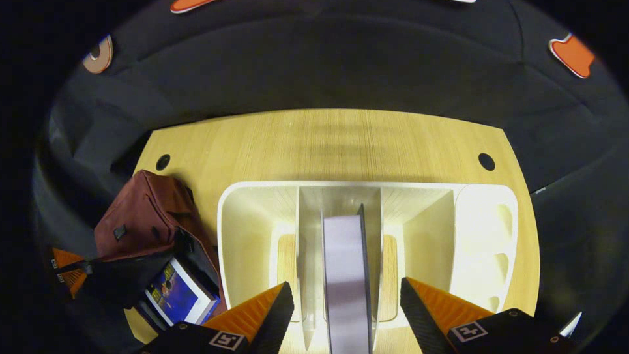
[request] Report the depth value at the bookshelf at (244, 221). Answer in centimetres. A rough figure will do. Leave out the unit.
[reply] 25
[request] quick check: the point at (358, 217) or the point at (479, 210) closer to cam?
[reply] point at (358, 217)
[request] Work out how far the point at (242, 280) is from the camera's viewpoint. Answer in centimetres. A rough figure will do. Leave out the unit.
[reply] 23
